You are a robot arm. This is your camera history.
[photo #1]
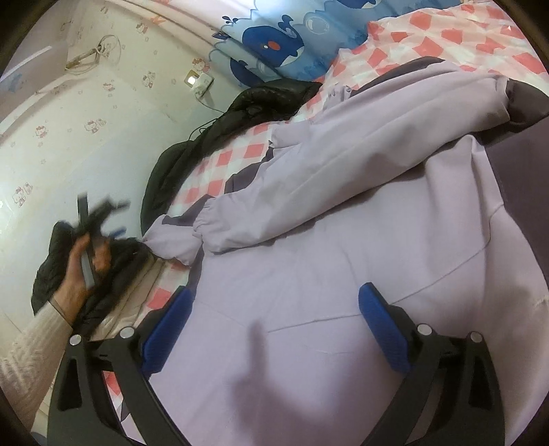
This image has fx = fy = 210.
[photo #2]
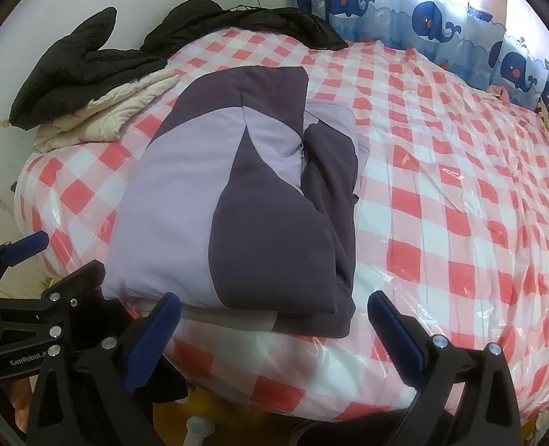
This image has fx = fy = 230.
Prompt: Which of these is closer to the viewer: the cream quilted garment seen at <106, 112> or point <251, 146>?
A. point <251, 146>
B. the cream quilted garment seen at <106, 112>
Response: A

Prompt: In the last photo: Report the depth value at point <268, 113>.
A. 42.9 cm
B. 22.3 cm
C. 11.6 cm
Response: B

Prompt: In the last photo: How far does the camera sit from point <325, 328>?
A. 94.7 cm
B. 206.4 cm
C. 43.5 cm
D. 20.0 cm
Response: D

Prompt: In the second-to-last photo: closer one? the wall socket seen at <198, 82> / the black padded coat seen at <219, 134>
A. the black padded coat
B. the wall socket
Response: A

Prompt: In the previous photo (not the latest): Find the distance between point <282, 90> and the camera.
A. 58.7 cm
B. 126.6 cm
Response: A

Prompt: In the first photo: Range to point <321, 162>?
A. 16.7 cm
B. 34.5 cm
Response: A

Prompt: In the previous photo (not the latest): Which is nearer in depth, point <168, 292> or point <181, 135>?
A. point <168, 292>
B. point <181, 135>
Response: A

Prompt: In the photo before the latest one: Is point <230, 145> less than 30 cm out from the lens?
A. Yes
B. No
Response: B

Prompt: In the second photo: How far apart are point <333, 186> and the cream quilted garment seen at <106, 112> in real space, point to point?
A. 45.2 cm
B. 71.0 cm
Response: A

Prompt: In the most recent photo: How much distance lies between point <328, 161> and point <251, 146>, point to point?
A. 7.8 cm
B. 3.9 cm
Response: A

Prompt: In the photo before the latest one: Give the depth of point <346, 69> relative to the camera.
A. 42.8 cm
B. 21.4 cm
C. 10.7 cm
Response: A

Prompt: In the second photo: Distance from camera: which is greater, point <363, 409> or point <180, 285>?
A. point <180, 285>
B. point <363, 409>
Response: B

